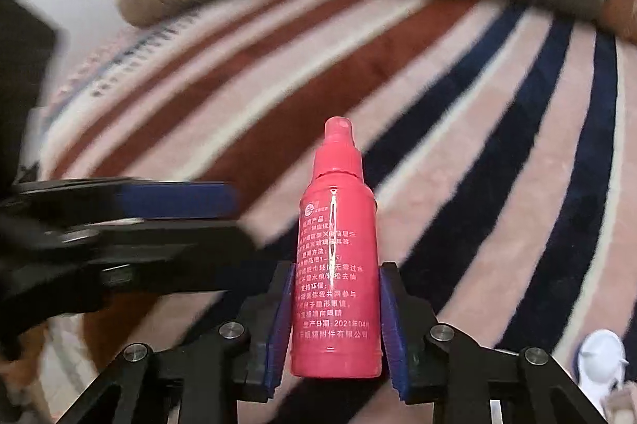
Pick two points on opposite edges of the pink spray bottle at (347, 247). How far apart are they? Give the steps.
Actual span ~ 2.8 cm
Endpoints: (297, 246), (376, 248)
Span in the image = sqrt((376 - 297)**2 + (248 - 246)**2) = 79 px
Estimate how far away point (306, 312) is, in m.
0.100
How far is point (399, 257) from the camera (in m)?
0.173
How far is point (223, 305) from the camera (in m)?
0.174
